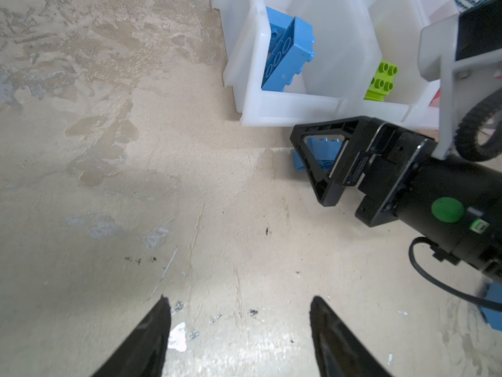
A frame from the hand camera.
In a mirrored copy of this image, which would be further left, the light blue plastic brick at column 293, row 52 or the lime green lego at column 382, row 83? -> The lime green lego.
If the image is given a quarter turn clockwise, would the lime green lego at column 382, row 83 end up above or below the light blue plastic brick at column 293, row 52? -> Below.
